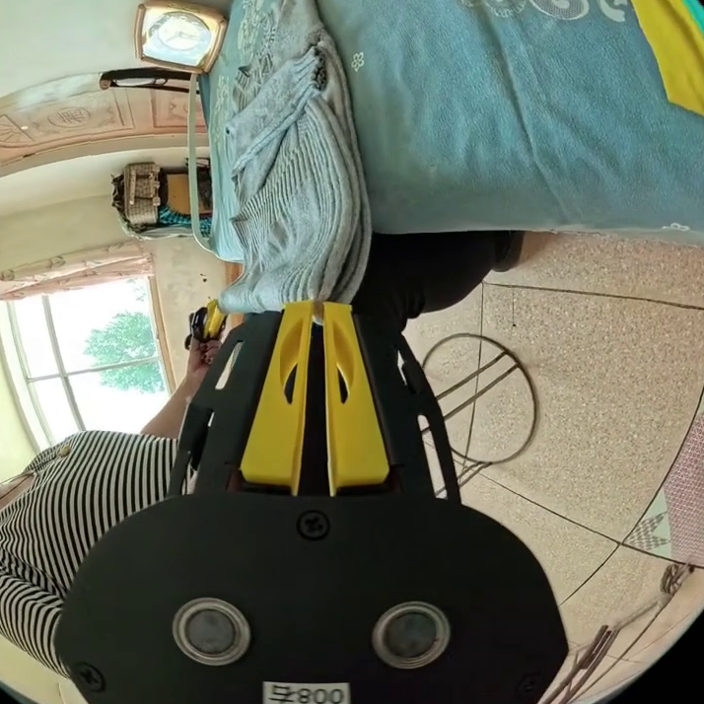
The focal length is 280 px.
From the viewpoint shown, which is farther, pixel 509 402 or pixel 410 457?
pixel 509 402

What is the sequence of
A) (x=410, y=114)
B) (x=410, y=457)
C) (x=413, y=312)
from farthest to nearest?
(x=413, y=312) → (x=410, y=114) → (x=410, y=457)

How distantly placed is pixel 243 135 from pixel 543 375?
843mm

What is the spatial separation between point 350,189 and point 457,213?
0.298 ft

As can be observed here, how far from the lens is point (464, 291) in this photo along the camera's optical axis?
38.1cm

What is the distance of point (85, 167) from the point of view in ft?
3.50

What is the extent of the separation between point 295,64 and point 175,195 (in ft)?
7.13

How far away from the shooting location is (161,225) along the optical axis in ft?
5.69

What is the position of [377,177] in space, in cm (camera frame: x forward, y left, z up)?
(20.1, -2.5, 14.4)

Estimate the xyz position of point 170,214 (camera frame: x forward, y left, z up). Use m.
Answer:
(1.690, 1.443, 1.069)

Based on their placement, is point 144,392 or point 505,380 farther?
point 144,392

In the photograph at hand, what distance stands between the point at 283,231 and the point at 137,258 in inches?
105.32

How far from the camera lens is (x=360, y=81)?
0.571ft

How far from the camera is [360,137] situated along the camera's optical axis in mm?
197

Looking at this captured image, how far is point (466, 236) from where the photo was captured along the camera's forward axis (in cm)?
35.9

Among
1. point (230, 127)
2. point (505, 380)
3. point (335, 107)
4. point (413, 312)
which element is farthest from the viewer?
point (505, 380)

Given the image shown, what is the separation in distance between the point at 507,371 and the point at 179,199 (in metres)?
2.40

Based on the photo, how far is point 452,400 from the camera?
827 millimetres

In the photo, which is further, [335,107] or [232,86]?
[232,86]

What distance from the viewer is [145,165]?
1348mm

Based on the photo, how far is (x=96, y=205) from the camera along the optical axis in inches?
63.58

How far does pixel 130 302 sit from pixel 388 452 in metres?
3.22

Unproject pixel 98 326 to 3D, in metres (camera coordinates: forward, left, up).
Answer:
(2.130, 2.694, 0.169)
